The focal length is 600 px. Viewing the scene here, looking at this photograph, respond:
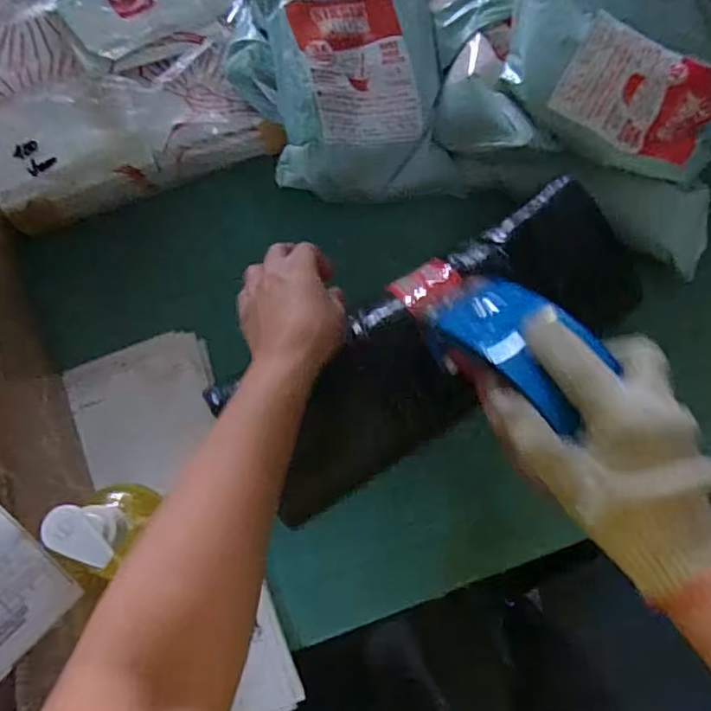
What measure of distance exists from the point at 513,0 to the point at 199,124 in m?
0.287

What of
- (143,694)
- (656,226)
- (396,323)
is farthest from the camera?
(656,226)

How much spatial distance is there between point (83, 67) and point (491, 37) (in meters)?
0.344

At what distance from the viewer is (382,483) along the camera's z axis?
479 mm

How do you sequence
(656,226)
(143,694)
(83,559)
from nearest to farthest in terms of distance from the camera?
(143,694)
(83,559)
(656,226)

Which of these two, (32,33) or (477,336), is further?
(32,33)

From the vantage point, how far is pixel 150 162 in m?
0.509

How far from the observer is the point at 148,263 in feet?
1.746

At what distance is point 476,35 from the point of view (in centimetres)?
51.4

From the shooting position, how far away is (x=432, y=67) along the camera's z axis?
1.725ft

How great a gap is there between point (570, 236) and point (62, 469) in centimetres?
42.0

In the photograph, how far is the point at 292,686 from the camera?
0.448 metres

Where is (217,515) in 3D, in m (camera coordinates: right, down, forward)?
(-0.069, 0.080, 0.300)

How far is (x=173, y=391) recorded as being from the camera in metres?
0.499

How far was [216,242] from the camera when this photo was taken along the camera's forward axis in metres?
0.554

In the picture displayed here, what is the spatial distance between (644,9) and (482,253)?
237mm

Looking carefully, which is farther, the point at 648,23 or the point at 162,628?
the point at 648,23

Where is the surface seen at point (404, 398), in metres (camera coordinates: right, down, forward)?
(0.037, 0.033, 0.454)

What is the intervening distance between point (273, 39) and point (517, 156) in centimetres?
22.6

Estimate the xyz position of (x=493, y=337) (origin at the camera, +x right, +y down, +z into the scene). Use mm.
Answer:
(81, -10, 349)

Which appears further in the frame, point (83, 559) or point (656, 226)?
point (656, 226)

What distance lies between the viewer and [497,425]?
0.328 meters

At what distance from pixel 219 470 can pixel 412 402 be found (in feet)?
0.612
